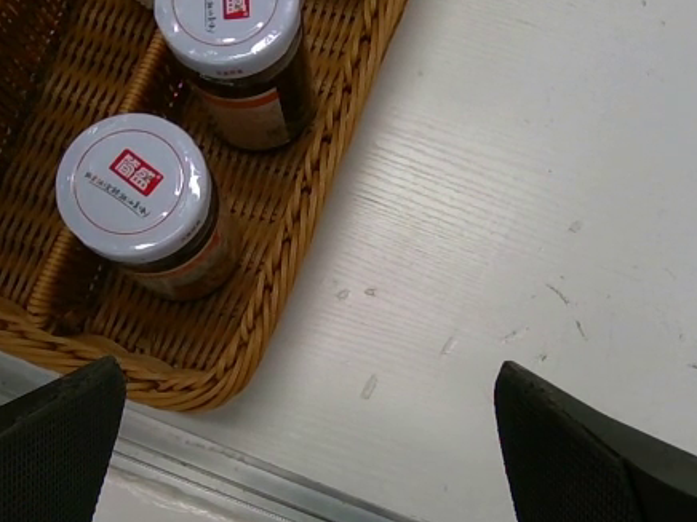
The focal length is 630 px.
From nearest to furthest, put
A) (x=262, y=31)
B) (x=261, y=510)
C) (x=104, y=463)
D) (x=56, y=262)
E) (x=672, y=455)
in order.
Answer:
(x=672, y=455) < (x=104, y=463) < (x=262, y=31) < (x=56, y=262) < (x=261, y=510)

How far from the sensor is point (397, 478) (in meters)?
0.326

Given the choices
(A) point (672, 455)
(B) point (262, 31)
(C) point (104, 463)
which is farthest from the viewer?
(B) point (262, 31)

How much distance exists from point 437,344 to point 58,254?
7.72 inches

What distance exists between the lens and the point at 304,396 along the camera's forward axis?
0.334 metres

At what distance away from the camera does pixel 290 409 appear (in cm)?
33.3

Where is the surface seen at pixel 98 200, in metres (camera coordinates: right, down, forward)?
(-0.099, -0.024, 0.248)

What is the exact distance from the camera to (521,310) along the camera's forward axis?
343 mm

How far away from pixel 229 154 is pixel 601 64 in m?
0.220

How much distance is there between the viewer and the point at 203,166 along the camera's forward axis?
0.254 meters

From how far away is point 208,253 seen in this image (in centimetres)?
28.4

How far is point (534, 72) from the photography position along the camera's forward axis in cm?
37.0

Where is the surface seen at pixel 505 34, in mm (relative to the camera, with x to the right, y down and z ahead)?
(91, -131, 374)

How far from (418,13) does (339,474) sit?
267 millimetres

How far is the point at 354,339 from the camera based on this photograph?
34.0 cm

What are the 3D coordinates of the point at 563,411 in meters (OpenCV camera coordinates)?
(0.038, 0.027, 0.109)

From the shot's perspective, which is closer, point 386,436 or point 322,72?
point 386,436

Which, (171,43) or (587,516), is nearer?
(587,516)

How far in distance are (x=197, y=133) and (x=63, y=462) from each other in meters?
0.269

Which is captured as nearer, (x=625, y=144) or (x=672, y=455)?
(x=672, y=455)

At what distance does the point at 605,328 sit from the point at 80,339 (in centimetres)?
27.6

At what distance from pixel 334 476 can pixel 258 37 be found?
21.8cm

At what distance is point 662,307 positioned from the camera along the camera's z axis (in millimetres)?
343
